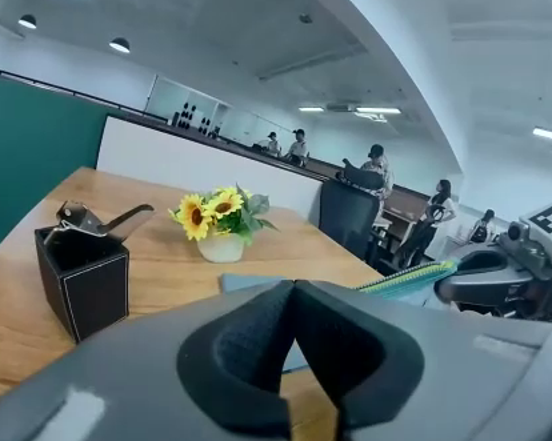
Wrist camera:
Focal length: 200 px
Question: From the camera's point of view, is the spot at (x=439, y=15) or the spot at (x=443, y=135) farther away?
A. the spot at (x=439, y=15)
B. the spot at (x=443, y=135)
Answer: B.

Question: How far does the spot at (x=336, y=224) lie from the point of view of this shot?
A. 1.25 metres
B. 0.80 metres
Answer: A.

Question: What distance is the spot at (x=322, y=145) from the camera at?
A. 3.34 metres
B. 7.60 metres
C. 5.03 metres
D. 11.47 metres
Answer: C.

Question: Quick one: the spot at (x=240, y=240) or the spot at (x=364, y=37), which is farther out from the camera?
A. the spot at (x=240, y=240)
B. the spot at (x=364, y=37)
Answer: B.

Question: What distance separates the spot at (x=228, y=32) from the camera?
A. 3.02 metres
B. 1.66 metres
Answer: A.

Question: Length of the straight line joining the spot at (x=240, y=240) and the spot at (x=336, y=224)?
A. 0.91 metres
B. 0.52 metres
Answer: A.

